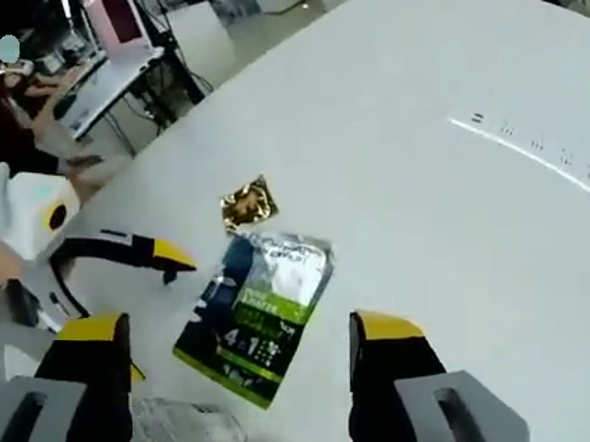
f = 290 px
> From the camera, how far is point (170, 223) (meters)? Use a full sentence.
In this image, the depth of point (170, 223) is roughly 0.37 meters.
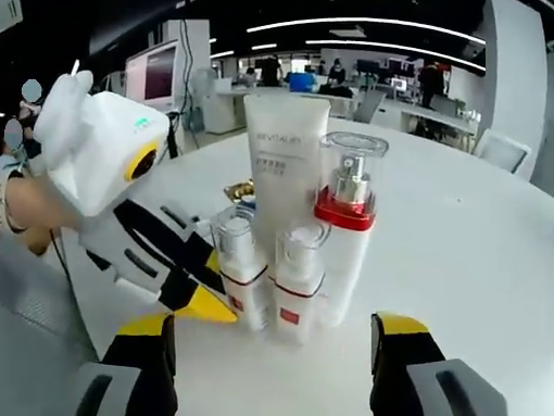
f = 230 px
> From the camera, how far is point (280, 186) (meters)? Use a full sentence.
In this image, the depth of point (280, 186) is roughly 0.16 meters.
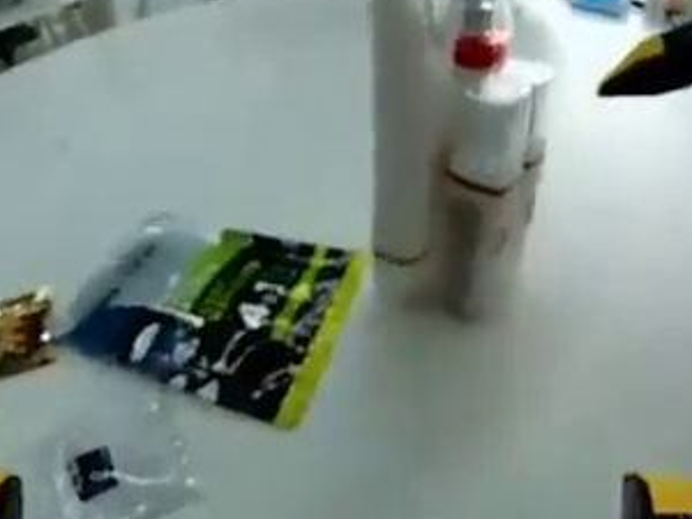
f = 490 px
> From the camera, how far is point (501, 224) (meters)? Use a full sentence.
In this image, the depth of point (501, 224) is roughly 0.21 meters.
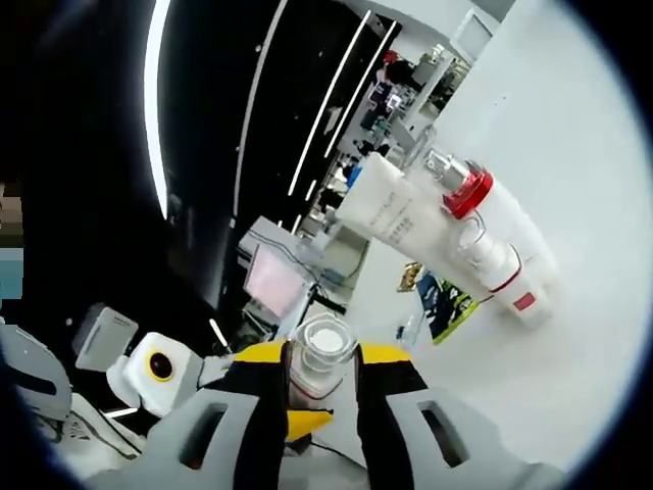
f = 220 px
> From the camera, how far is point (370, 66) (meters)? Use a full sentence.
In this image, the depth of point (370, 66) is roughly 3.45 meters.
